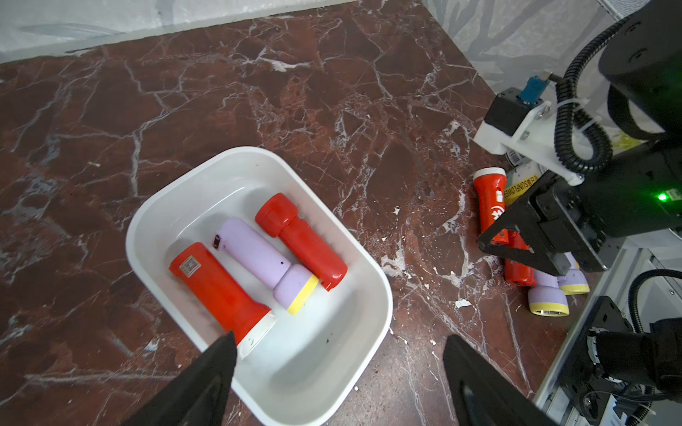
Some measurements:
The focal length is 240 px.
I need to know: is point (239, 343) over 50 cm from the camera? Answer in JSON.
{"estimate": false}
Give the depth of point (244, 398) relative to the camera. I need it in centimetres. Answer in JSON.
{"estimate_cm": 19.2}
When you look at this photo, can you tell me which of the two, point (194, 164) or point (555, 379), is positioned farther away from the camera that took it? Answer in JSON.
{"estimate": "point (555, 379)"}
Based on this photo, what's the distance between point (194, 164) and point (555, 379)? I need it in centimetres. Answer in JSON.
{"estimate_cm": 58.5}
